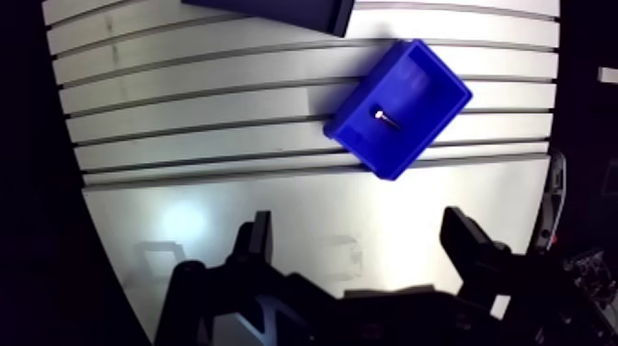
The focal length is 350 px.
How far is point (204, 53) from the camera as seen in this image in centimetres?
44.2

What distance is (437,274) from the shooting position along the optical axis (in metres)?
0.585

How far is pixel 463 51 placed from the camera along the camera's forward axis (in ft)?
1.409

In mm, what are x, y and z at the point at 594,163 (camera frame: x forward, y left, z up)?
(1485, -1714, 76)

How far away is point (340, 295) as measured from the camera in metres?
0.602

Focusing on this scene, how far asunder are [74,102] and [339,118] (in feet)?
1.332

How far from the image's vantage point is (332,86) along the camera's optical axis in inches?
18.13

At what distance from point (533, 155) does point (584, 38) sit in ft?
4.633

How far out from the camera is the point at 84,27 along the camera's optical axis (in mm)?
418

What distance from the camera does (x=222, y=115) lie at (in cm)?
48.0

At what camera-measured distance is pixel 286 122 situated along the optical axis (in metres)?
0.486

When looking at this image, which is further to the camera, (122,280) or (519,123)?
(122,280)

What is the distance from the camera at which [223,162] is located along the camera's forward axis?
512 millimetres

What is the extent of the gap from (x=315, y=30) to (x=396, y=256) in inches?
14.94

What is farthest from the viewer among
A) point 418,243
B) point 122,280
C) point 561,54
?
point 561,54

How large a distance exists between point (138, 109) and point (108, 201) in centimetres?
17.1

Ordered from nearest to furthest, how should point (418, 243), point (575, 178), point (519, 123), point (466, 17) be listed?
point (466, 17) → point (519, 123) → point (418, 243) → point (575, 178)

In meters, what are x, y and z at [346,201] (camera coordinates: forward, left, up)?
(0.524, -0.075, -0.038)

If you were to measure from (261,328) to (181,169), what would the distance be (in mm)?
440

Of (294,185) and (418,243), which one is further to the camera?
(418,243)

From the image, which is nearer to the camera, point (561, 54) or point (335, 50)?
point (335, 50)

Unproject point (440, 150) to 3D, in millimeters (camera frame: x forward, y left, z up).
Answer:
(497, -216, 39)

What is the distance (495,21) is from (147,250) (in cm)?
66.7
